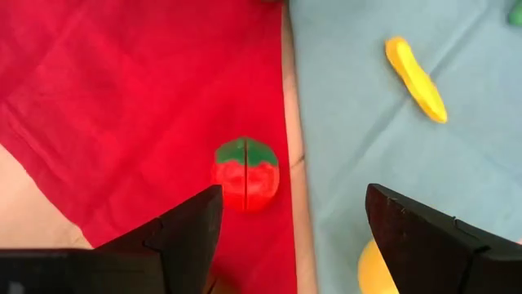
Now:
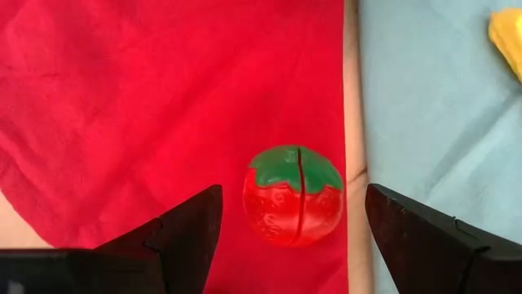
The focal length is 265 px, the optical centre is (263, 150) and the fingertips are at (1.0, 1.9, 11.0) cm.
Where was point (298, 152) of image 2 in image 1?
[245, 141]
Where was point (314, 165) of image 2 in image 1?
[256, 149]
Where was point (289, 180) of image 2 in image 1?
[238, 160]
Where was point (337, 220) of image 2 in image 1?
[275, 187]
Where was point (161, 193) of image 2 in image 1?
[156, 180]
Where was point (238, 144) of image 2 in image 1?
[209, 141]
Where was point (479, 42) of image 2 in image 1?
[379, 60]
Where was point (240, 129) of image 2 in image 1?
[210, 130]
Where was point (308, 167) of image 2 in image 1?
[252, 150]
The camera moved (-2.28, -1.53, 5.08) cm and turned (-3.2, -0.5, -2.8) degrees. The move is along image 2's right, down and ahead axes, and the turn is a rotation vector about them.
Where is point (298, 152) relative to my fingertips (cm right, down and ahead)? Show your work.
Match in image 1: (245, 141)
Lens distortion: small
Without the rotation = (245, 141) rotated by (3.2, 0.5, 2.8) degrees = (248, 125)
Shift in x = 248 - 298 = -50 px
Pixels from centre = 248 - 263 = -15 px
Depth = (focal length * move right - pixels from centre * move ahead) / shift = (265 * (-2.28) - (-15) * 5.08) / (-50) = (-604.2 - (-76.2)) / (-50) = -528 / (-50) = 10.6 cm
Right of the camera = (x - centre x) * depth / focal length = (298 - 263) * 10.6 / 265 = 1.4 cm
Down from the camera = (y - centre y) * depth / focal length = (152 - 150) * 10.6 / 265 = 0.1 cm
From the fingertips = (right, down, depth) - fingertips = (1.4, 0.1, 10.6) - (1.0, 1.9, 11.0) = (0.4, -1.8, -0.4) cm
Would closing now pinch that exact spot? no
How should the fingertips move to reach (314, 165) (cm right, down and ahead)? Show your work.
Match in image 1: (256, 149)
Lens distortion: small
Without the rotation = (256, 149) rotated by (3.2, 0.5, 2.8) degrees = (259, 134)
Shift in x = 259 - 314 = -55 px
Pixels from centre = 259 - 263 = -4 px
Depth = (focal length * move right - pixels from centre * move ahead) / shift = (265 * (-2.28) - (-4) * 5.08) / (-55) = (-604.2 - (-20.32)) / (-55) = -583.88 / (-55) = 10.6 cm
Right of the camera = (x - centre x) * depth / focal length = (314 - 263) * 10.6 / 265 = 2.0 cm
Down from the camera = (y - centre y) * depth / focal length = (165 - 150) * 10.6 / 265 = 0.6 cm
From the fingertips = (right, down, depth) - fingertips = (2.0, 0.6, 10.6) - (1.0, 1.9, 11.0) = (1.0, -1.3, -0.4) cm
Would closing now pinch that exact spot? maybe
